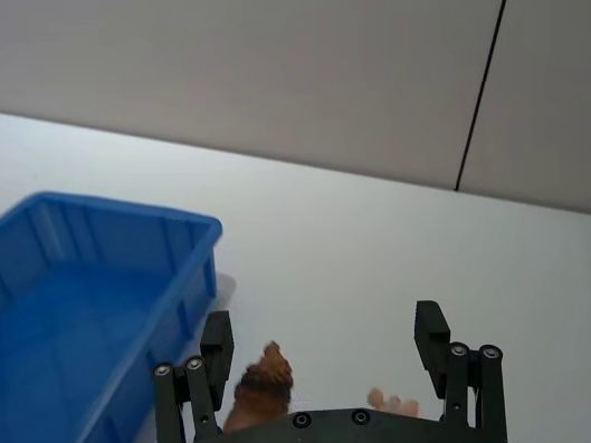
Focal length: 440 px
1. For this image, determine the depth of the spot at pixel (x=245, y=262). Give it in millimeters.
~429 mm
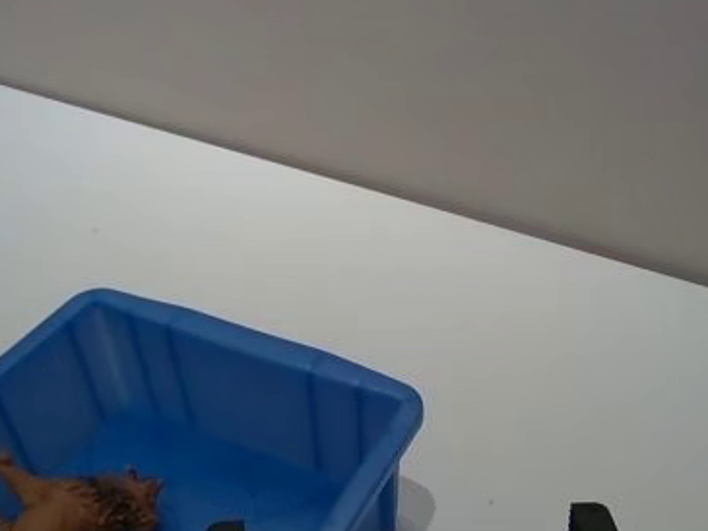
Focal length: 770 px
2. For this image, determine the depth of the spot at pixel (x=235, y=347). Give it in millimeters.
~335 mm
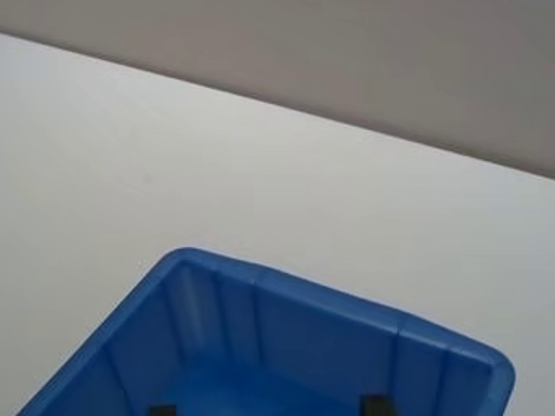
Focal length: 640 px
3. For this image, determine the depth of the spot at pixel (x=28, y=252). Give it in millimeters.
~453 mm
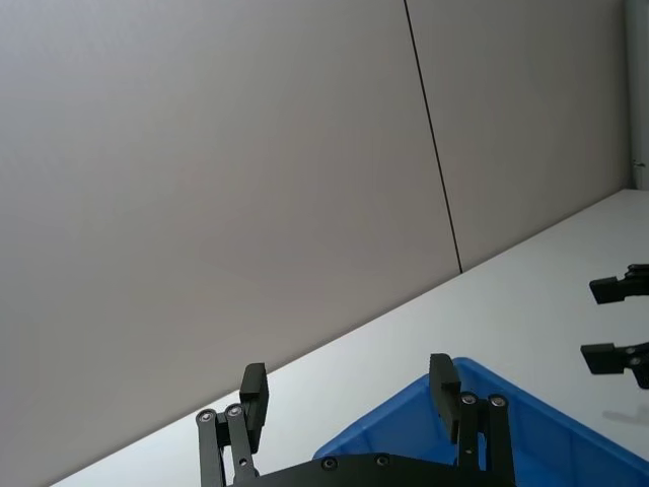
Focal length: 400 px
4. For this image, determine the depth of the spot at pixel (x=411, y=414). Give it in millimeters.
~368 mm
